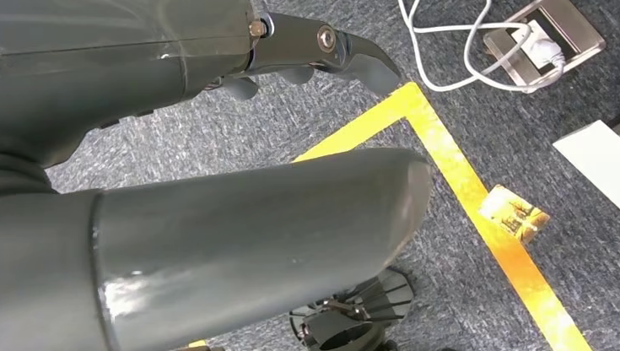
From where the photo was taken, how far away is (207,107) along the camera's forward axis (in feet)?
2.668

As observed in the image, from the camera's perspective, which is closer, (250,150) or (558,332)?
(558,332)

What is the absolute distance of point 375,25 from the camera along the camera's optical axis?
2.242 feet

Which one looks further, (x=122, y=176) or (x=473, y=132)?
(x=122, y=176)

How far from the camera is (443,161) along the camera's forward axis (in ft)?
2.040

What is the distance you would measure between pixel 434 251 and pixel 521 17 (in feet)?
1.305

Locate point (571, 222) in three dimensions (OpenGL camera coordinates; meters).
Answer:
(0.386, -0.069, -0.548)

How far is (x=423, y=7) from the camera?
65.0cm

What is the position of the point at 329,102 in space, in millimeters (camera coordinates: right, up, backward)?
(37, 141, -709)

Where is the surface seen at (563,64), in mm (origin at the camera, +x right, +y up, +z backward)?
(364, 159, -534)

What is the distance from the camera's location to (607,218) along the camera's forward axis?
0.533 meters

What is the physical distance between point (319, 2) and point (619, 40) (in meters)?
0.492

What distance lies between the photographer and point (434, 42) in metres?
0.639

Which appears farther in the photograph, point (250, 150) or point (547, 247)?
point (250, 150)

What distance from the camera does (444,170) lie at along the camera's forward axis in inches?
24.39

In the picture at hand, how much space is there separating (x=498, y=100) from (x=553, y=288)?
297 mm

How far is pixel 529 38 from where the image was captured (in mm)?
571

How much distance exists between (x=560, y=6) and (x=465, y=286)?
45.9 centimetres

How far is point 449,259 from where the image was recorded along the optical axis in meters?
0.610

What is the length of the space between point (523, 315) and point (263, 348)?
0.481 m

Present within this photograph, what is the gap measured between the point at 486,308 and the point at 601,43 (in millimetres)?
434
